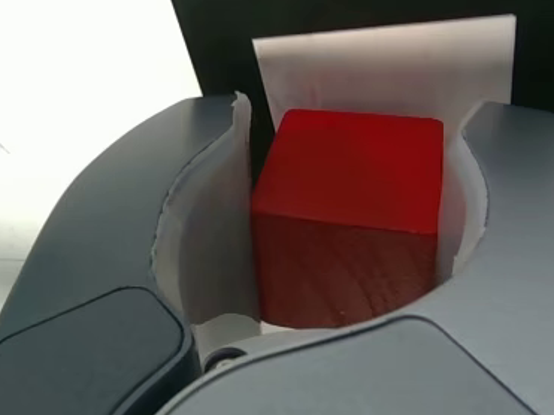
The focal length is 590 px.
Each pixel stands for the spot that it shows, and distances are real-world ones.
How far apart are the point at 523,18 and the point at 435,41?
0.063ft

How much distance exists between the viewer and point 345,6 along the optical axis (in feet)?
0.439

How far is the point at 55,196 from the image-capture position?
0.673 ft

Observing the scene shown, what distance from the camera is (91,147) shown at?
183 mm

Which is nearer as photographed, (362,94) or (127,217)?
(127,217)

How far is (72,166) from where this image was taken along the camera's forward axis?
0.628 ft

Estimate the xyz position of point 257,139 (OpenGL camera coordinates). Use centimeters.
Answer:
(-0.6, 2.0, -16.8)

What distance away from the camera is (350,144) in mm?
128

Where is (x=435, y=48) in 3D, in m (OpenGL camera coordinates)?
(0.038, 0.038, -0.138)

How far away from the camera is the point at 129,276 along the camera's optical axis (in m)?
0.077

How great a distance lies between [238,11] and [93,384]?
0.330 feet

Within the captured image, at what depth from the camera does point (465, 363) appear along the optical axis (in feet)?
0.198

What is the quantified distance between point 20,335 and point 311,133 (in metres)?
0.078

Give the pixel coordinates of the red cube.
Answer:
(348, 176)

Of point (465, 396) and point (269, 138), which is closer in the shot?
point (465, 396)

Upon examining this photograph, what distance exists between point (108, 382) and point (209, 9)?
101 mm

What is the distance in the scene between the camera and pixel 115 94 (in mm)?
166

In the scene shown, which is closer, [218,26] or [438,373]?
[438,373]
